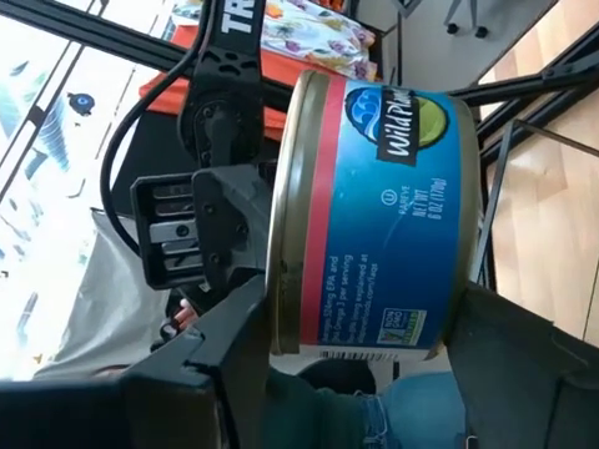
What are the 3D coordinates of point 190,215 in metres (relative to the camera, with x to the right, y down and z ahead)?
(-0.055, -0.005, 0.210)

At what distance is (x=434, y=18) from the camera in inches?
105.61

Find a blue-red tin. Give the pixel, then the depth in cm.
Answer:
(373, 213), 8.5 cm

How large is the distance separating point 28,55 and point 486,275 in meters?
3.737

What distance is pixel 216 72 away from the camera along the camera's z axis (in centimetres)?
25.9

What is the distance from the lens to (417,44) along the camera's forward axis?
2897 mm

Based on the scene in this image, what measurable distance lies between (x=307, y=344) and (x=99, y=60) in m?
3.991

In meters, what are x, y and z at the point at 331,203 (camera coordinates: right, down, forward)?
(0.007, -0.004, 0.086)

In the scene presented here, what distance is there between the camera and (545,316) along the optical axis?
19.24 inches

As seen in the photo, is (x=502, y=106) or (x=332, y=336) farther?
(x=502, y=106)

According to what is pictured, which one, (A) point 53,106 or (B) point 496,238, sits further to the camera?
(A) point 53,106

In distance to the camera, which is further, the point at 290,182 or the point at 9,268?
the point at 9,268

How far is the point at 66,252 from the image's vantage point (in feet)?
9.460

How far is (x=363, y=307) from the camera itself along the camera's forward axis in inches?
3.56

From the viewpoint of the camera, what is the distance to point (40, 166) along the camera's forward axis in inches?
119.61

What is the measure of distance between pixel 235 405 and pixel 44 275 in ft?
10.599

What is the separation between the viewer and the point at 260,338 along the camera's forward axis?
0.070 m

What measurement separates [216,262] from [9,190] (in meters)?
3.367
